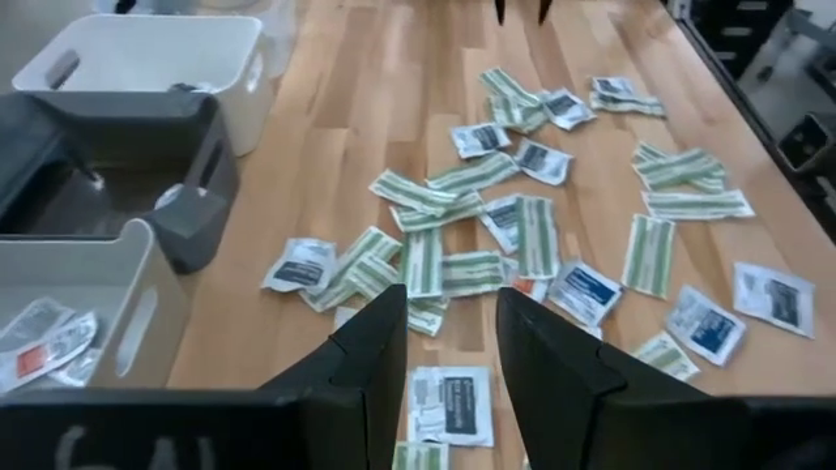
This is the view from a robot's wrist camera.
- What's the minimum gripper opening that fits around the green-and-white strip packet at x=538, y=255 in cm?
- About 3.3 cm across.
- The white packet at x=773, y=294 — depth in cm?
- Its depth is about 33.4 cm.
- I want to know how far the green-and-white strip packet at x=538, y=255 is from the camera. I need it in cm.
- 35.5 cm, roughly.
